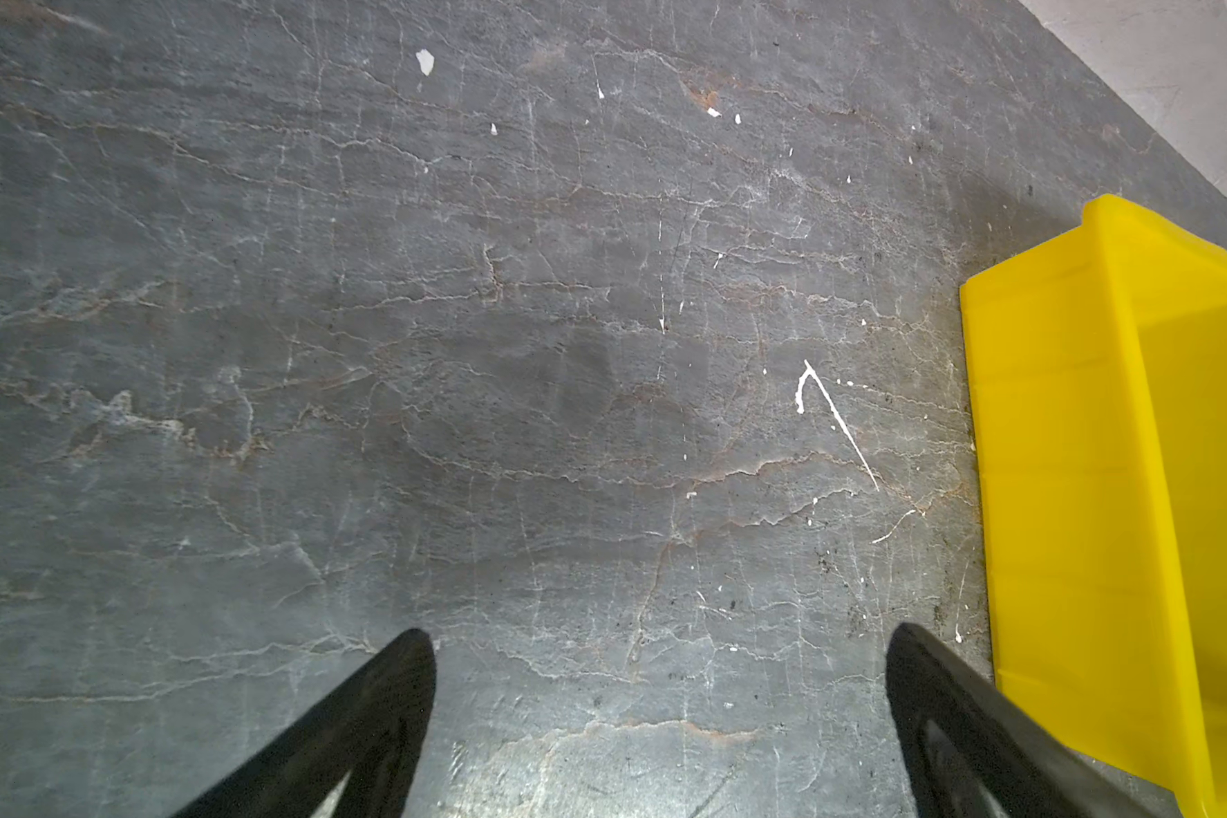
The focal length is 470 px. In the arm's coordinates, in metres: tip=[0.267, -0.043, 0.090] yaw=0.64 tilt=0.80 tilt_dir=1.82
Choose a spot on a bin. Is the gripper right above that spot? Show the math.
Bin: pixel (1149, 462)
Where the gripper would land: (576, 611)
Gap right in the image: about 0.209 m
Gap up in the image: about 0.050 m
Image right, in the arm's axes = (cos(yaw), sin(yaw)) = (cos(0.64), sin(0.64)) = (0.802, 0.597)
Image up, in the arm's axes = (-sin(yaw), cos(yaw)) = (-0.597, 0.802)
Move = gap right * image right + gap up * image up = 0.209 * (0.802, 0.597) + 0.050 * (-0.597, 0.802) = (0.138, 0.165) m
Goal = tip + move = (0.267, -0.043) + (0.138, 0.165) = (0.405, 0.122) m
Length of the move = sqrt(0.138^2 + 0.165^2) = 0.215 m
Lined up (within 0.02 m)? 0.215 >= 0.02, so no
